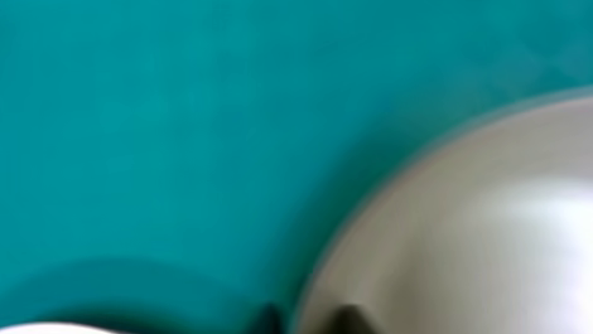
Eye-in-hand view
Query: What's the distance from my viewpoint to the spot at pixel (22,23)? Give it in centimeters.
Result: Around 16 cm.
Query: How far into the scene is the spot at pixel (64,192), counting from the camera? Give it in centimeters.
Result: Somewhere near 15 cm.
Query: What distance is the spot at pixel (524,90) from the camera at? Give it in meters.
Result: Approximately 0.11 m.
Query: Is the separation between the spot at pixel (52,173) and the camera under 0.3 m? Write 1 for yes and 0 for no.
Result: 1
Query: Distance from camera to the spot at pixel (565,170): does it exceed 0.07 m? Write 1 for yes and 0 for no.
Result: 1
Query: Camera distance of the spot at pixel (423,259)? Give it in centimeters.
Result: Somewhere near 11 cm.
